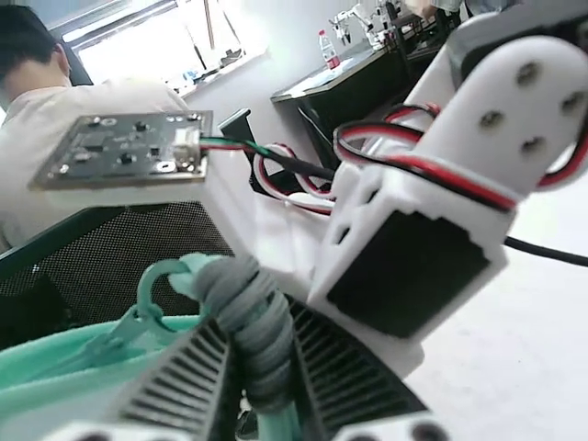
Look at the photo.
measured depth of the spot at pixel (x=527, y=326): 251 mm.
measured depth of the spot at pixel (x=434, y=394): 246 mm.
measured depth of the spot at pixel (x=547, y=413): 217 mm.
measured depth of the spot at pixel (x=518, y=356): 242 mm.
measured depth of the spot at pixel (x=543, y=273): 271 mm.
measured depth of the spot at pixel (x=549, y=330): 245 mm.
